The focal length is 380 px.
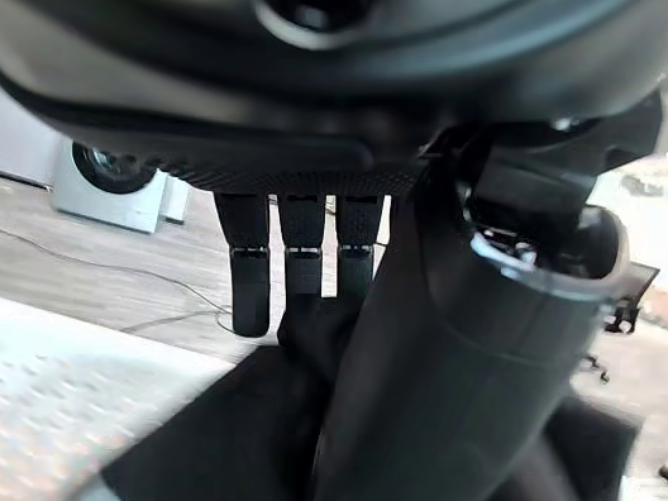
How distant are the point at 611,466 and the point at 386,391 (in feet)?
0.239

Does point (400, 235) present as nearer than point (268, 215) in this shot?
Yes

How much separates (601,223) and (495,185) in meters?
0.020

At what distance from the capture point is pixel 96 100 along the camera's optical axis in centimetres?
5.8

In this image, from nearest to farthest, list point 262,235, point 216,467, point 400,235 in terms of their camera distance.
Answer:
point 400,235 < point 216,467 < point 262,235

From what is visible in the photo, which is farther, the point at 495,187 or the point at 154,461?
the point at 154,461

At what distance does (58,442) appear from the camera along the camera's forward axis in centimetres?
15.3

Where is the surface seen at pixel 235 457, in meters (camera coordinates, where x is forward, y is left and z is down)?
(0.096, 0.025, 0.053)

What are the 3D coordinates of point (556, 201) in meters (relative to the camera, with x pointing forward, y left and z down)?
(0.063, -0.036, -0.008)

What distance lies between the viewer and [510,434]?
6.7 centimetres

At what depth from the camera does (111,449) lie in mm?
156

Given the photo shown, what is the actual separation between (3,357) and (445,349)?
209mm

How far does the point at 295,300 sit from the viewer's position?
131 millimetres

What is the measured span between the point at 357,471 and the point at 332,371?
34mm

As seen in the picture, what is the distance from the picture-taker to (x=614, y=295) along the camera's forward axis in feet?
0.197

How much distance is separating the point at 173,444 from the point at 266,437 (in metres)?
0.025

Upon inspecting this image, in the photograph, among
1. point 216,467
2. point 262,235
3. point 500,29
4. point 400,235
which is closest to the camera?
point 500,29

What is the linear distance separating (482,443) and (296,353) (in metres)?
0.062

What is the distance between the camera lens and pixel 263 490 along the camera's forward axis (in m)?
0.089

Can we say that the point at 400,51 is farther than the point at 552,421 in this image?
No

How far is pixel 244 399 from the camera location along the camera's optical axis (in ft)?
0.344

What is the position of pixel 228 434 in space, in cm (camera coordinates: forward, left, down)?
(9.9, 2.8, 4.9)

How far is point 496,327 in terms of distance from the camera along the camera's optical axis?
0.060m
